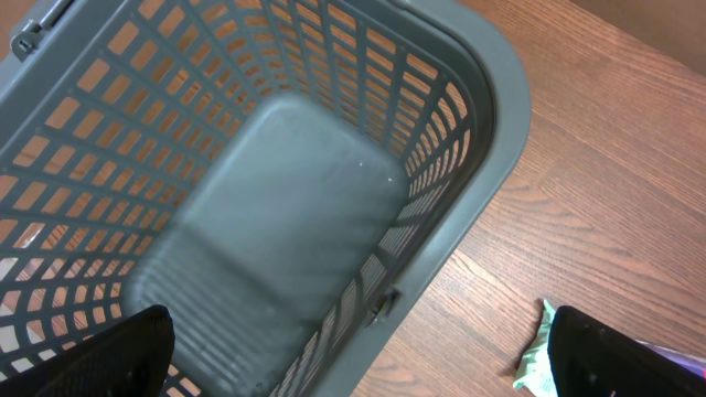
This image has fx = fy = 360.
**Question:** From this vantage point, how far off is point <493, 283>?
**Answer:** 45.1 cm.

**Question:** Depth check: is point <107, 104> in front of point <199, 302> from the camera's point of view? Write 1 for yes and 0 for no.
**Answer:** 1

**Question:** Check whether point <506, 72> lies at a greater depth than point <223, 195>. Write 1 for yes and 0 for no.
**Answer:** 0

**Question:** does point <196, 54> sit further than 60 cm away from the lens
Write 1 for yes and 0 for no.
**Answer:** 0

**Question:** Let me know the depth of point <289, 235>.
**Answer:** 45.7 cm.

**Question:** I'm wondering how far point <223, 195> is from point <506, 72>.
**Answer:** 37.7 cm.

**Question:** How far would I have to move to get from point <493, 283> to point <289, 235> in a straight line?
**Answer:** 26.5 cm.

